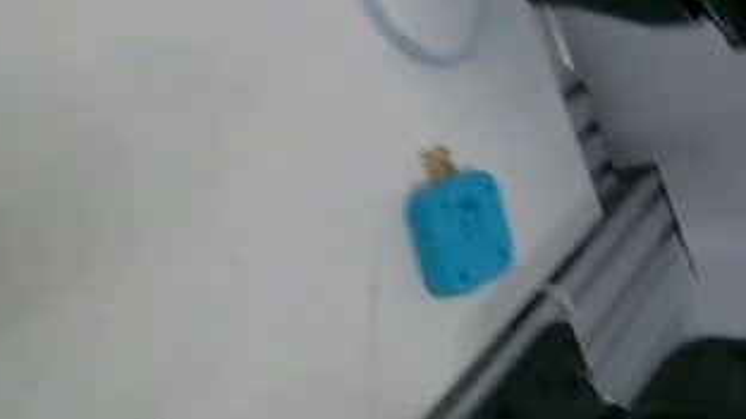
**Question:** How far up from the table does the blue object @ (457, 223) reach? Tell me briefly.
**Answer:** The blue object @ (457, 223) rises 0.017 metres from the table.

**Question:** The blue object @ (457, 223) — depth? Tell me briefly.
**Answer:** Along the camera's viewing axis, the blue object @ (457, 223) is 0.460 metres out.

